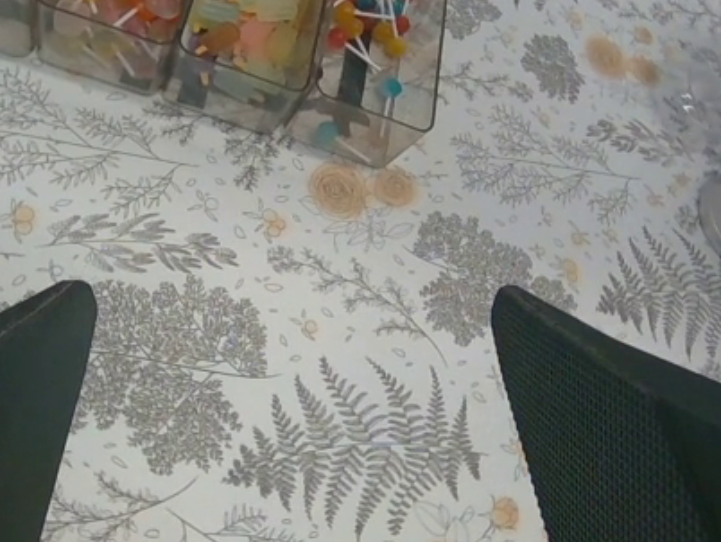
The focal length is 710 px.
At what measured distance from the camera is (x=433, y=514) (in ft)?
1.383

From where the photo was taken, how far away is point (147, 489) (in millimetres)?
361

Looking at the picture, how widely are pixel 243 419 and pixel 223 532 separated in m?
0.058

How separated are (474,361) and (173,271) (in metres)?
0.198

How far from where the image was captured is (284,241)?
43.0cm

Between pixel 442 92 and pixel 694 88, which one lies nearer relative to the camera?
pixel 442 92

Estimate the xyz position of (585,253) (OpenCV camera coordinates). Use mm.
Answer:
(161, -13, 523)

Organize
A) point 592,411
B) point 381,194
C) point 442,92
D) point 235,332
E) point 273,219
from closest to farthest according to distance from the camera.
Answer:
point 592,411 → point 235,332 → point 273,219 → point 381,194 → point 442,92

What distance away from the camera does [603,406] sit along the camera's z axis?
0.102 metres

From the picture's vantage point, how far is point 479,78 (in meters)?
0.532

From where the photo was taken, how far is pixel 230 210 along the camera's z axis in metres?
0.421

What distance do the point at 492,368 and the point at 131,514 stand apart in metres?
0.235

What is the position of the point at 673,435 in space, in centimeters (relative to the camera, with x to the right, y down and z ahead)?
(3.5, 1.8, 8.4)

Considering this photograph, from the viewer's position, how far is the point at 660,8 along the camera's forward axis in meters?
0.644

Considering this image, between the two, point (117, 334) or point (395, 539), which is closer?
point (117, 334)

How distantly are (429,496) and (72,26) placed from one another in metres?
0.332

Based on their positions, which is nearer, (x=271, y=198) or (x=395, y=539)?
(x=395, y=539)

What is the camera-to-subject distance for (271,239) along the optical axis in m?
0.427

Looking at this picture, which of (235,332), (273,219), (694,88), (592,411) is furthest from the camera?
(694,88)

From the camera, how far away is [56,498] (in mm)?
342

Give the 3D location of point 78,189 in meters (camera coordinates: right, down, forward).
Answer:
(-0.161, -0.046, 0.386)

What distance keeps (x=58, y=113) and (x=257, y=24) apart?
0.468 ft

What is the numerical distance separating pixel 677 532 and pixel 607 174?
0.506 m
